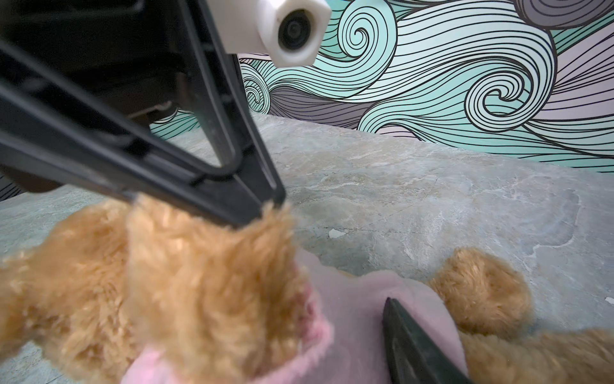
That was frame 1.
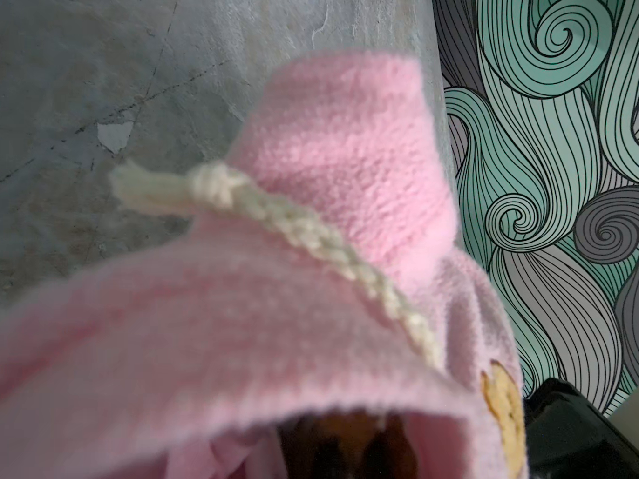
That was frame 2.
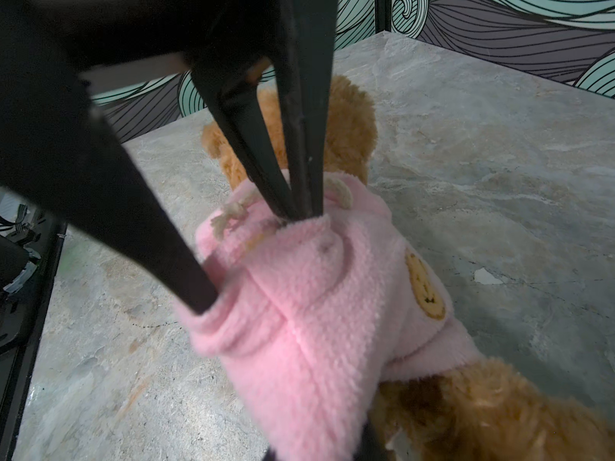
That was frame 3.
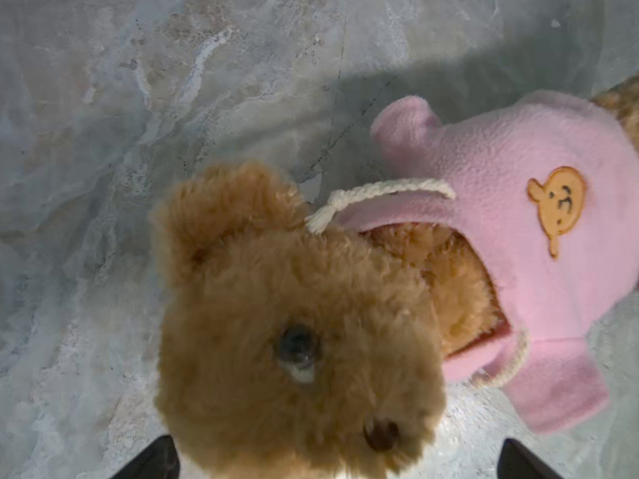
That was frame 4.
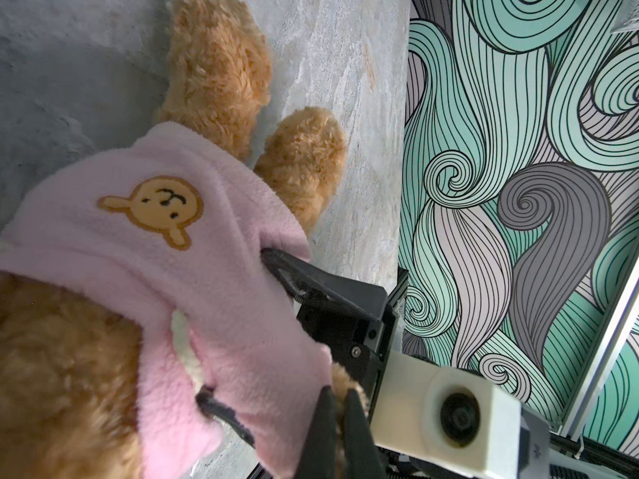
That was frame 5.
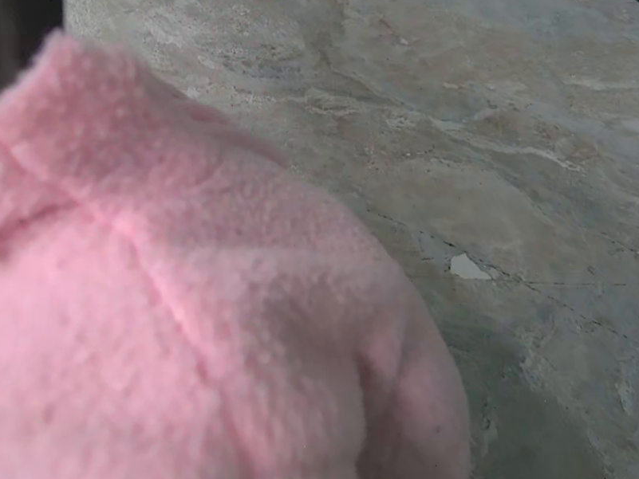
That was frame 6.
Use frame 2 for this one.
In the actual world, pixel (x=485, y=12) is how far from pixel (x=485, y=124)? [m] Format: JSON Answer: {"result_m": 0.187}
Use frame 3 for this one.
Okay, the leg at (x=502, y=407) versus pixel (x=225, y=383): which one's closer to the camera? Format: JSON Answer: {"result": "leg at (x=502, y=407)"}
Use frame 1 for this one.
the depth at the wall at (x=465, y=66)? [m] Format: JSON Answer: {"result_m": 0.405}
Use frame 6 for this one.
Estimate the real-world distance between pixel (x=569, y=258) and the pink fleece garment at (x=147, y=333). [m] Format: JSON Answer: {"result_m": 0.306}
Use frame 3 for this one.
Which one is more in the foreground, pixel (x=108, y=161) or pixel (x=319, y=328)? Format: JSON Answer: {"result": "pixel (x=108, y=161)"}
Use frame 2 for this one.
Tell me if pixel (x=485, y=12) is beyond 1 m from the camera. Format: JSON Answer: {"result": false}
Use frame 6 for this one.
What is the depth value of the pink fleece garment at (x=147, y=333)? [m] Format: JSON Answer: {"result_m": 0.056}
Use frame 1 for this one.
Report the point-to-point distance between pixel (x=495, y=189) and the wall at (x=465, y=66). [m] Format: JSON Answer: {"result_m": 0.233}
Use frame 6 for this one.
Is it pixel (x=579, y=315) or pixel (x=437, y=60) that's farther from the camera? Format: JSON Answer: {"result": "pixel (x=437, y=60)"}
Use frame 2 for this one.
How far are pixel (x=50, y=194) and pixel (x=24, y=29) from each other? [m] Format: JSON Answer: {"result_m": 0.074}
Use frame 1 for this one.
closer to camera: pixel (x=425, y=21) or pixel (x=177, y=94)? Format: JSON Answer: {"result": "pixel (x=177, y=94)"}
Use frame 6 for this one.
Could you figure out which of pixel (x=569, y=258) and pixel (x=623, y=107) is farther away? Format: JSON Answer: {"result": "pixel (x=623, y=107)"}
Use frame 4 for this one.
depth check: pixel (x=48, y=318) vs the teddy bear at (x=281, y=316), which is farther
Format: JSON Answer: {"result": "pixel (x=48, y=318)"}
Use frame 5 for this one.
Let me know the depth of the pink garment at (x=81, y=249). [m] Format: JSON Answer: {"result_m": 0.097}
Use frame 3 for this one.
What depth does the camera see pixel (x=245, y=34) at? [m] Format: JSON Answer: {"result_m": 0.070}
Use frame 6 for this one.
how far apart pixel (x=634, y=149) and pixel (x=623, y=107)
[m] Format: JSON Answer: {"result_m": 0.039}
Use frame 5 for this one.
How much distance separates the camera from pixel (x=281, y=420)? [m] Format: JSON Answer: {"result_m": 0.086}
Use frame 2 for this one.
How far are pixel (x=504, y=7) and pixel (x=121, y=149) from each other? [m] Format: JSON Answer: {"result_m": 0.679}
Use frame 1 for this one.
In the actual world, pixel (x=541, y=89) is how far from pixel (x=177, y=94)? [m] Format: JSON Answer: {"result_m": 0.528}
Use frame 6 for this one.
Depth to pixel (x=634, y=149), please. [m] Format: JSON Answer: {"result_m": 0.378}
